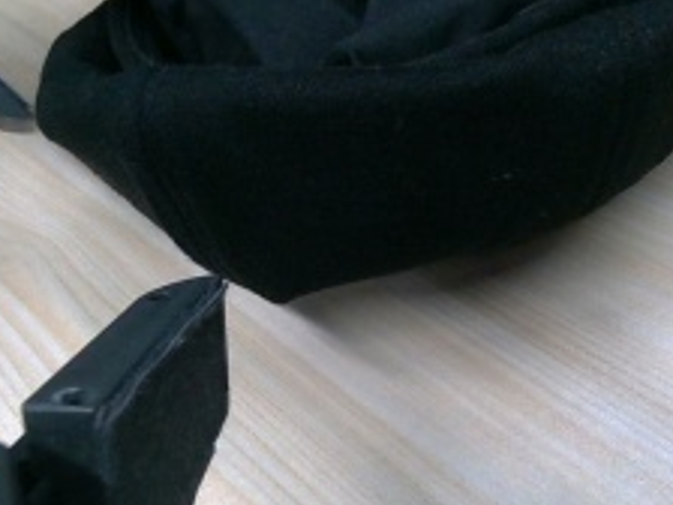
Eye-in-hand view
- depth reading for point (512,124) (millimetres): 128
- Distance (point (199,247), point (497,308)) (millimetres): 78
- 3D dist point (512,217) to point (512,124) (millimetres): 24
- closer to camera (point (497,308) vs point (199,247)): point (199,247)
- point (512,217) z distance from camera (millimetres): 144
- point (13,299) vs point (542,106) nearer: point (542,106)
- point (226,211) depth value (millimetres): 141
